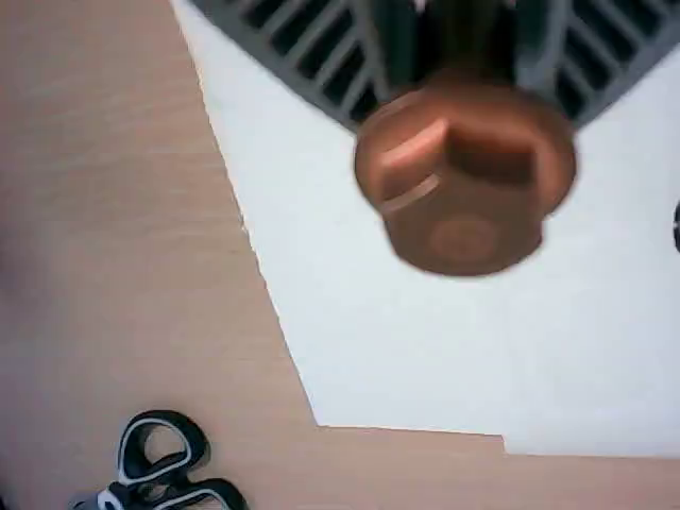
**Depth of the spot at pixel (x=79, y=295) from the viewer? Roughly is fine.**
0.27 m.

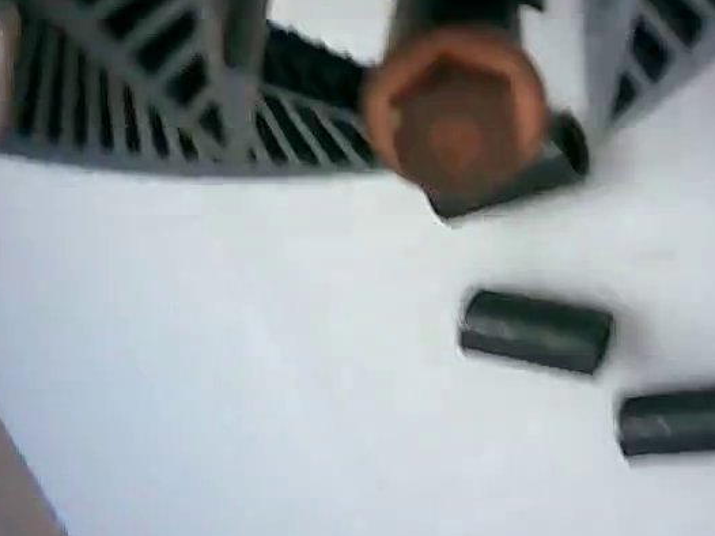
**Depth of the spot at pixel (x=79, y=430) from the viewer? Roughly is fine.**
0.24 m.

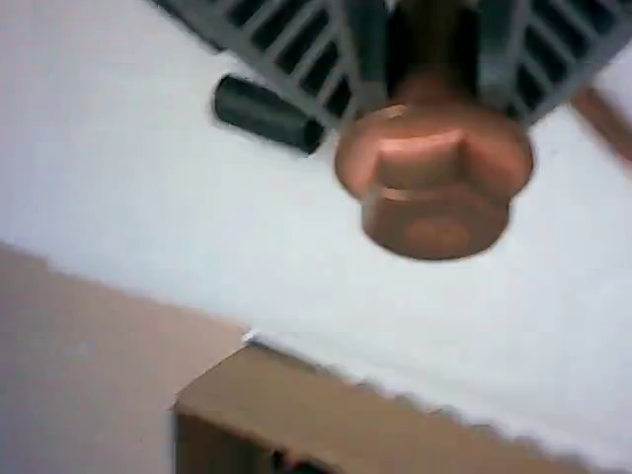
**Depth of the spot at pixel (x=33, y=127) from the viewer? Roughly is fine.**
0.24 m.

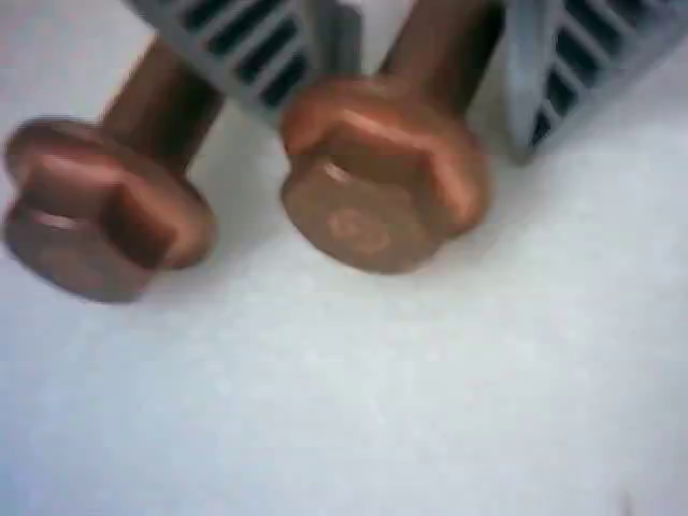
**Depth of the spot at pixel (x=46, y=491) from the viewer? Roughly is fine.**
0.14 m.

